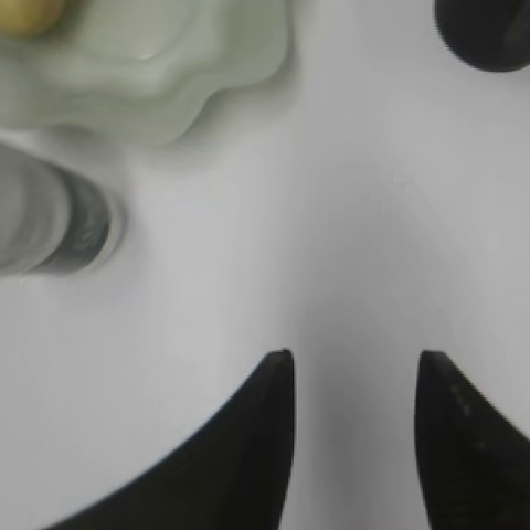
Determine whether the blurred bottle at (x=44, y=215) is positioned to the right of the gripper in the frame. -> No
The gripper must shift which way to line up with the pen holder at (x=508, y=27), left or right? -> Right
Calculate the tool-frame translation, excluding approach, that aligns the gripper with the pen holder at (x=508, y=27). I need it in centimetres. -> Right 8.5 cm, up 7.7 cm
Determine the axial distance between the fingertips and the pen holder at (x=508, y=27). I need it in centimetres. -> 21.3 cm
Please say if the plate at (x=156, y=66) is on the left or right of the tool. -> Left
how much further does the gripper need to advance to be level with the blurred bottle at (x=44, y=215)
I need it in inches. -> 4.0 in
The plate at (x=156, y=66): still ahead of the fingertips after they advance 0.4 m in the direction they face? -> No
